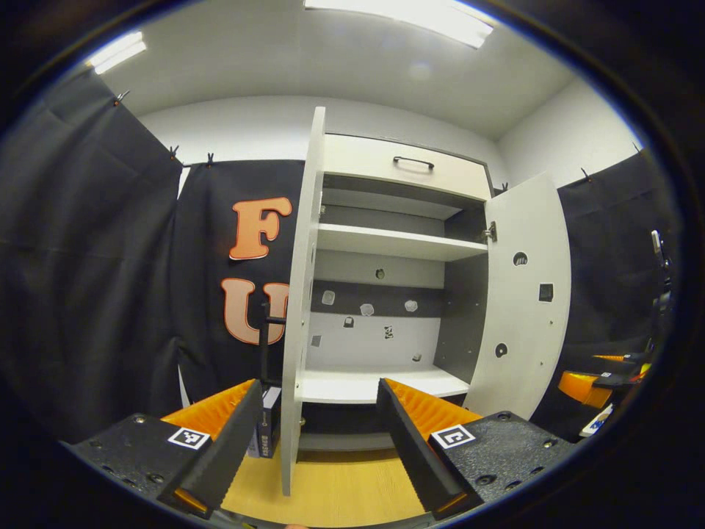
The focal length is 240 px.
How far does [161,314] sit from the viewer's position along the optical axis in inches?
31.27

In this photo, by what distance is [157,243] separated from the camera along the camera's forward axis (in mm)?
803

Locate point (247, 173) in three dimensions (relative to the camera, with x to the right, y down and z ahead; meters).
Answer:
(-0.512, -0.532, 1.018)

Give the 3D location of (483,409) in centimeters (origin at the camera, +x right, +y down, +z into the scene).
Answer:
(36.8, 42.4, 43.5)

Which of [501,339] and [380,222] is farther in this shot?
[380,222]

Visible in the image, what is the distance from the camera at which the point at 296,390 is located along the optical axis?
0.788 feet

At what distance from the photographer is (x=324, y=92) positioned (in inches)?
48.91

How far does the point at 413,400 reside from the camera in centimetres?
11.0

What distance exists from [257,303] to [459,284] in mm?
814

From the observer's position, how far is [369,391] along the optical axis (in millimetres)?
531

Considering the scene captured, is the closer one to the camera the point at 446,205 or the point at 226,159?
the point at 446,205

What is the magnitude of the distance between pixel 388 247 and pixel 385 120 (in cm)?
123.9

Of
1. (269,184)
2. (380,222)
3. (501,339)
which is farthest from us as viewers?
(269,184)

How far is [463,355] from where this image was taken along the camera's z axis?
24.58 inches

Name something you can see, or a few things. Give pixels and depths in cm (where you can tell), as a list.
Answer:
- black stand (264,345)
- small dark box (266,430): 46.4 cm
- black handle (413,161): 55.4 cm
- white double-door shoe cabinet (393,242)

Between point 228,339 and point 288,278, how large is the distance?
0.439 metres

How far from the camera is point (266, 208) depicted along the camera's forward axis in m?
0.999

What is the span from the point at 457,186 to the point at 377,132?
997 millimetres
